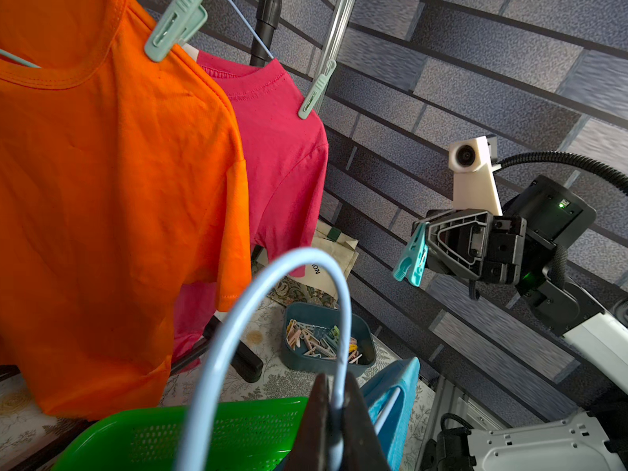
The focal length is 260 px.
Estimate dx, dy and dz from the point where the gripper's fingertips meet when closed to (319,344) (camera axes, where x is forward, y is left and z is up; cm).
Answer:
(60.1, -1.0, -21.7)

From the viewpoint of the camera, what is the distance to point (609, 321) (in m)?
0.268

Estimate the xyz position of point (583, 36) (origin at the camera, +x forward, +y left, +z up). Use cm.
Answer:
(47.5, -52.4, 36.2)

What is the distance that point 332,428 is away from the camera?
7.0 centimetres

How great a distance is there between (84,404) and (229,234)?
0.412m

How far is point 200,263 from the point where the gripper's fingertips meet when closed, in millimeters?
240

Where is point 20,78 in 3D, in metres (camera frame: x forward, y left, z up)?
(0.224, 0.230, 0.116)

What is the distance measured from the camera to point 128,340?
398 mm

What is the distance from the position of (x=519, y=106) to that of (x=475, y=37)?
179 mm

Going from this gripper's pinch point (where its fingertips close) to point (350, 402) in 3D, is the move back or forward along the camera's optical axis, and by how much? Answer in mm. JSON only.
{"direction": "back", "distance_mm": 19}

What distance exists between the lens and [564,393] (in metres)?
0.608

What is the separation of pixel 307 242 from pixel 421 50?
1.885ft

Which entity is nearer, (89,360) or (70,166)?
(70,166)

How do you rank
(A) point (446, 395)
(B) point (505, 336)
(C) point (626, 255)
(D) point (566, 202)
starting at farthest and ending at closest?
(A) point (446, 395) → (B) point (505, 336) → (C) point (626, 255) → (D) point (566, 202)

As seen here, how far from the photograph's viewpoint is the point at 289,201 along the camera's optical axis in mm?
425

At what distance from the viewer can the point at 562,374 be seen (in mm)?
604

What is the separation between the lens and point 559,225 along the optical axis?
27.8 cm

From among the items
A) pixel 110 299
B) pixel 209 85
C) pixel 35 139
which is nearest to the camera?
pixel 209 85

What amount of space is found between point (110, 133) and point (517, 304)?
32.53 inches

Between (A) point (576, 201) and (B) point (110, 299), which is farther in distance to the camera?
(B) point (110, 299)

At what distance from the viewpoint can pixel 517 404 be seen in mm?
674

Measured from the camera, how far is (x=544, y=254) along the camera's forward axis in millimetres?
285

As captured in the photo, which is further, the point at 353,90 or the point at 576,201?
the point at 353,90

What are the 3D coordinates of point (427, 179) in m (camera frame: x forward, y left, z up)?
(0.693, -0.307, 0.140)

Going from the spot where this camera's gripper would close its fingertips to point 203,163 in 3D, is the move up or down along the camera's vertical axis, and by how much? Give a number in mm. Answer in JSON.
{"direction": "up", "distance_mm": 110}

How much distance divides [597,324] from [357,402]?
0.363 meters

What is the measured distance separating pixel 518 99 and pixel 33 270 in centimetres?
87.0
